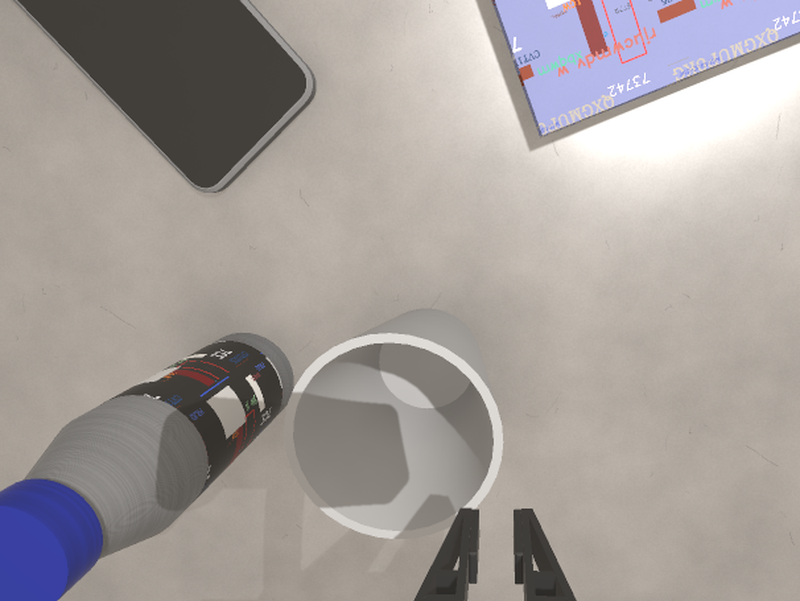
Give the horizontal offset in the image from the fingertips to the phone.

126mm to the left.

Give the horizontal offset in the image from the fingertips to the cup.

42mm to the left.

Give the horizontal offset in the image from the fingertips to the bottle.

104mm to the left.

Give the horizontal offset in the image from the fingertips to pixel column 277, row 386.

94mm to the left.

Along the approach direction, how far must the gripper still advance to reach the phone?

110mm.

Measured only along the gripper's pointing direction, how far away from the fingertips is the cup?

89mm.

